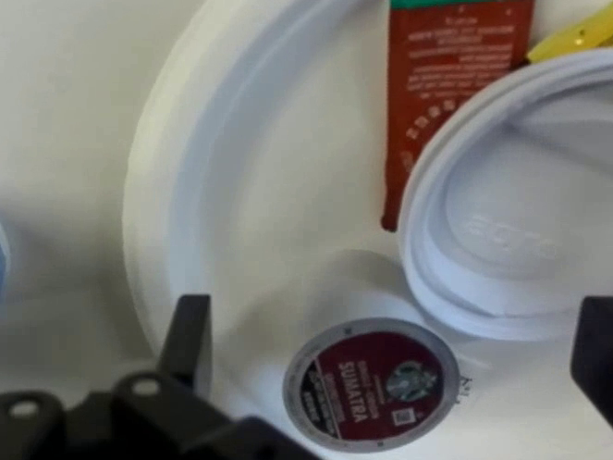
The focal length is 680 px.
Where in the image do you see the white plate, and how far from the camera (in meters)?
(166, 174), 0.183 meters

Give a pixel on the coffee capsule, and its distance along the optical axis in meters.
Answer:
[374,385], 0.190 meters

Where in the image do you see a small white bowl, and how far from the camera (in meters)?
(555, 211), 0.198 meters

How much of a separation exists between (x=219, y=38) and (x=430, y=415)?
4.72 inches

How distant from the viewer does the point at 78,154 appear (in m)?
0.192

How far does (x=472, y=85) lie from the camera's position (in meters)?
0.182

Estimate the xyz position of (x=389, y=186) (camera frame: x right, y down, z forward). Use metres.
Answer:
(0.024, -0.013, 0.200)

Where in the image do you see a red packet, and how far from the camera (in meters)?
(453, 63), 0.180 meters

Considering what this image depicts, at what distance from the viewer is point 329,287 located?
20.6 centimetres

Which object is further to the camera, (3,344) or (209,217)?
(3,344)

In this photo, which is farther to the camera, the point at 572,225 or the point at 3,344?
the point at 3,344

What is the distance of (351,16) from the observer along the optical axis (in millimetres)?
174

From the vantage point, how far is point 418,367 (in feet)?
0.617

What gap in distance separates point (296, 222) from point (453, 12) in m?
0.074

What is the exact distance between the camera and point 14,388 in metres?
0.237

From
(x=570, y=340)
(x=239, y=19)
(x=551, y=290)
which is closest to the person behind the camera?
(x=239, y=19)

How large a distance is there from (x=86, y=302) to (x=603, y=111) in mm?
161

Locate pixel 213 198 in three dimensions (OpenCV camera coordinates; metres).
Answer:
(-0.028, -0.009, 0.198)

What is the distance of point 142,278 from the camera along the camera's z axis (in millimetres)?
198

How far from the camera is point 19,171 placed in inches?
7.60

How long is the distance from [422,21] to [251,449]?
122 millimetres
